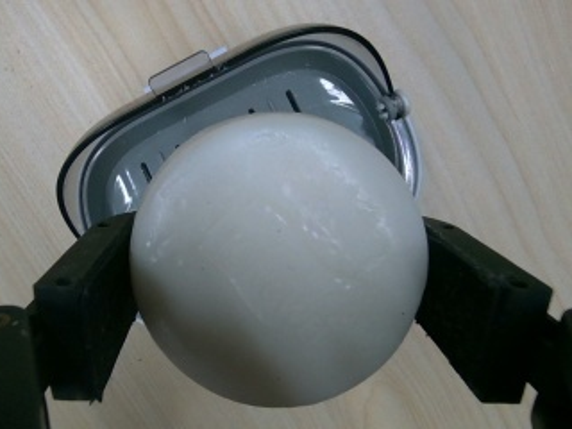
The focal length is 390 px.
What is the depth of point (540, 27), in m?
0.179
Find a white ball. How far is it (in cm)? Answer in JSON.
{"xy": [277, 251], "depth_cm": 7.4}
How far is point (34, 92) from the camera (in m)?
0.183
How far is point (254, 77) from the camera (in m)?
0.156
